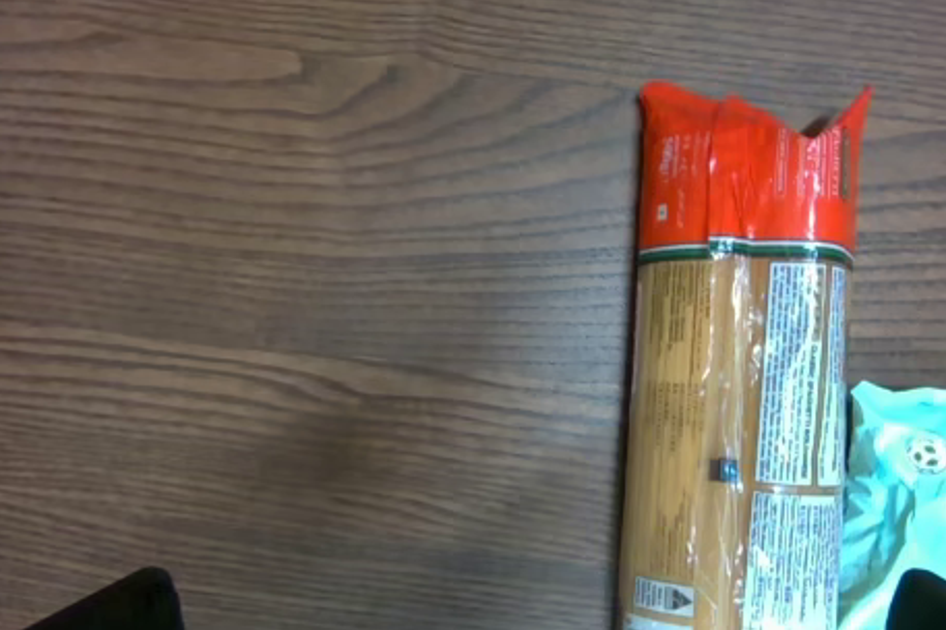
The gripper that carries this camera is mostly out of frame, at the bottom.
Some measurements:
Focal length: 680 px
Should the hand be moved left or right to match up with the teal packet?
Right.
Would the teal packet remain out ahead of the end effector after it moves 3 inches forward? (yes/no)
Yes.
